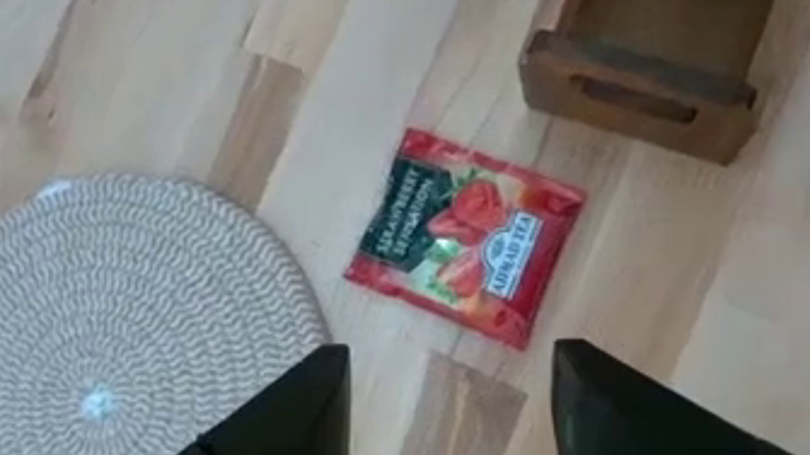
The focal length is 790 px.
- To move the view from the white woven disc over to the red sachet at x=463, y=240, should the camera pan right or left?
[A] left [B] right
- B
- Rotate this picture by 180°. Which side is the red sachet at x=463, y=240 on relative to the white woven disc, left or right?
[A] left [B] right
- A
